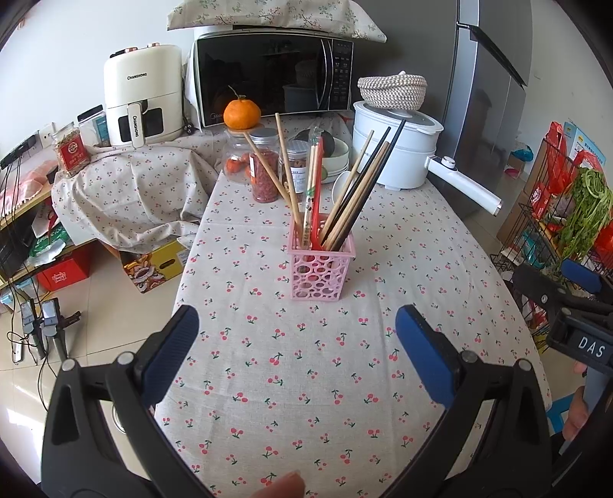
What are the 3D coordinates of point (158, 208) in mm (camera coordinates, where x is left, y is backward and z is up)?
(393, -585, 93)

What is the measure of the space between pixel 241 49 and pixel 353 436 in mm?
736

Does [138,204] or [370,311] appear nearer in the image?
[370,311]

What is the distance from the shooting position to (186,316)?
0.308 ft

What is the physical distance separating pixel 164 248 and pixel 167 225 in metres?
0.072

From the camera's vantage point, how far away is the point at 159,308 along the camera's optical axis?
24.74 inches

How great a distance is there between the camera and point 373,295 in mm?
330

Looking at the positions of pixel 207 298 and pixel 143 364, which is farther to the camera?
pixel 207 298

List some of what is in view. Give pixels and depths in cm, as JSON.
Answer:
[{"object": "cherry-print tablecloth", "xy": [307, 363], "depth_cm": 25.6}, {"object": "holder stand jars", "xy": [263, 187], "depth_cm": 45.6}, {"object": "microwave", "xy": [271, 80], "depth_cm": 50.8}, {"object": "pink perforated utensil holder", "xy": [321, 272], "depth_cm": 28.2}, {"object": "air fryer", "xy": [143, 94], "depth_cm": 41.2}]

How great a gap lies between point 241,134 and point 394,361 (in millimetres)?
500

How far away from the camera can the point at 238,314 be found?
303 mm

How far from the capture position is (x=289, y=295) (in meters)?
0.330

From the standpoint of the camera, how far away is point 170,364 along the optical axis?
75 mm

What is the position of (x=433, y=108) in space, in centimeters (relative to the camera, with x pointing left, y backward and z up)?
(-41.6, -54.4, 40.2)

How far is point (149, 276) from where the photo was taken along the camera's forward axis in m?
0.634

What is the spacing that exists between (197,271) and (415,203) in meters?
0.489

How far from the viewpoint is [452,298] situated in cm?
31.7

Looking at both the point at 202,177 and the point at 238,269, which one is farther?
the point at 202,177
